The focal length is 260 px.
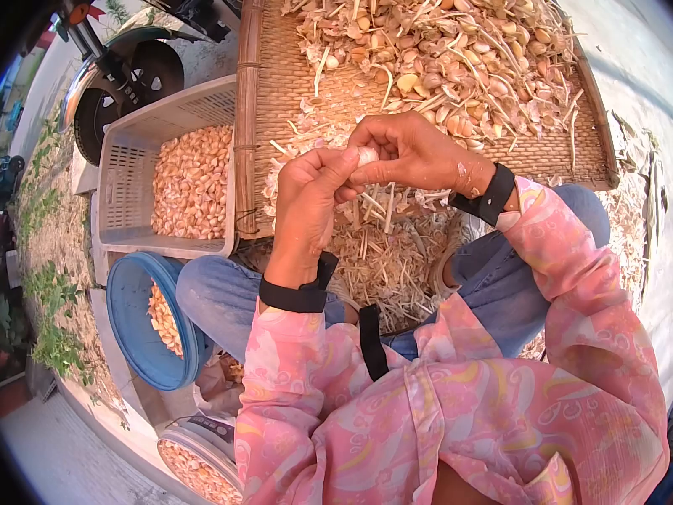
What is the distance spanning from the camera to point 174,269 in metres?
0.435

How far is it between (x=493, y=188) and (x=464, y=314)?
0.627 feet

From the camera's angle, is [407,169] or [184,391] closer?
[407,169]

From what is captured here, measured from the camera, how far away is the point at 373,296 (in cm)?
66.2

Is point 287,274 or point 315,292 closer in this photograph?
point 287,274

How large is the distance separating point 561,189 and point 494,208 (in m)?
0.163

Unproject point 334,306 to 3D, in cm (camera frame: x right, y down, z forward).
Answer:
(-0.5, 11.6, 54.9)

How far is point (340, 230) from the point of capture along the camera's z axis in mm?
676

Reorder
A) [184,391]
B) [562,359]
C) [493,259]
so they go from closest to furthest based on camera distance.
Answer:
[562,359] → [493,259] → [184,391]

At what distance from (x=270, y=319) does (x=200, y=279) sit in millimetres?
201

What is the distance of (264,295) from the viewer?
0.240m

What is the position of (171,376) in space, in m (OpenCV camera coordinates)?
(-0.448, 0.322, 0.525)

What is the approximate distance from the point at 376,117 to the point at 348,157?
0.150ft

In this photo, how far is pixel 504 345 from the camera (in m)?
0.285

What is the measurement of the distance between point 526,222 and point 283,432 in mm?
311

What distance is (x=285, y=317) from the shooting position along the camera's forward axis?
23.9 centimetres

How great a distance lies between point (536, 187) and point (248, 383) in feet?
1.227

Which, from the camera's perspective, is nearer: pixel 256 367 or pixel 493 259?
pixel 256 367

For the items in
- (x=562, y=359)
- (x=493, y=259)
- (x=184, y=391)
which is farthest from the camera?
(x=184, y=391)

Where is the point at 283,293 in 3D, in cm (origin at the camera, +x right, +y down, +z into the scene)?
(-5.0, 3.9, 23.9)

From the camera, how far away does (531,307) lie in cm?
26.3

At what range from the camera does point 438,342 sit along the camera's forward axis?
298 millimetres

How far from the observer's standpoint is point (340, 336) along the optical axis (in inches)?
15.00
